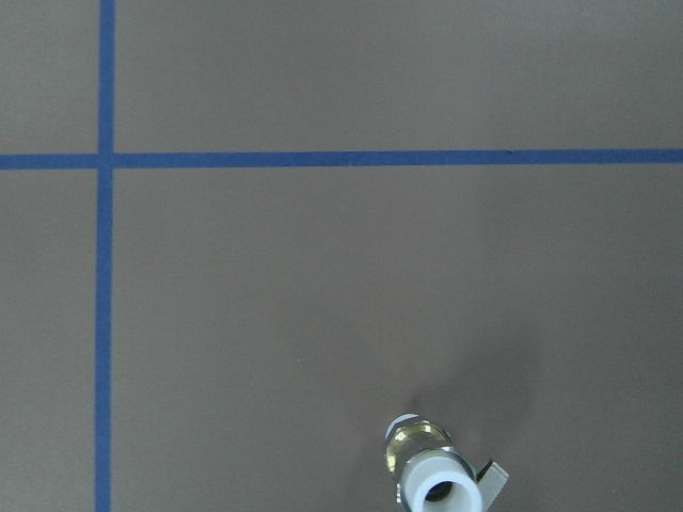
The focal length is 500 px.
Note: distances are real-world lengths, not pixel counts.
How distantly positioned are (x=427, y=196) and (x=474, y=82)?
0.085m

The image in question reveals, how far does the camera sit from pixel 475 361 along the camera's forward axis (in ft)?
1.091

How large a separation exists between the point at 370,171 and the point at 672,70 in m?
0.225

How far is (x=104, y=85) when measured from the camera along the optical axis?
0.326 m

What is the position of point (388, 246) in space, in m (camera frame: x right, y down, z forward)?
(0.032, -0.008, 0.332)

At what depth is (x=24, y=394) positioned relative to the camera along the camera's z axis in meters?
0.319

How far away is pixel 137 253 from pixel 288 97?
0.144 m

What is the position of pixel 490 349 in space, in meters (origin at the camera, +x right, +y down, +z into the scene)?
(0.100, 0.061, 0.333)

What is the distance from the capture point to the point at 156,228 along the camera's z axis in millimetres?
325

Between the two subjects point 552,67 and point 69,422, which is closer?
point 69,422

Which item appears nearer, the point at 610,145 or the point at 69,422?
the point at 69,422

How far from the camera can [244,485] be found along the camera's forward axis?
12.74 inches

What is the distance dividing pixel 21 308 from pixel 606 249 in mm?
391

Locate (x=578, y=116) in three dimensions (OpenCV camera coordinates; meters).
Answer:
(0.163, -0.097, 0.340)

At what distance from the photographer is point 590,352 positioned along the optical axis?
0.336 meters

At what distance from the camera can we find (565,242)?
1.107 feet

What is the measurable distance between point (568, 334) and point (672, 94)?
0.602 ft

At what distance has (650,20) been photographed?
13.58 inches

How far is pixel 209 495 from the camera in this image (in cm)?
32.2

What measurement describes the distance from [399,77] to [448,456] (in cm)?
23.9
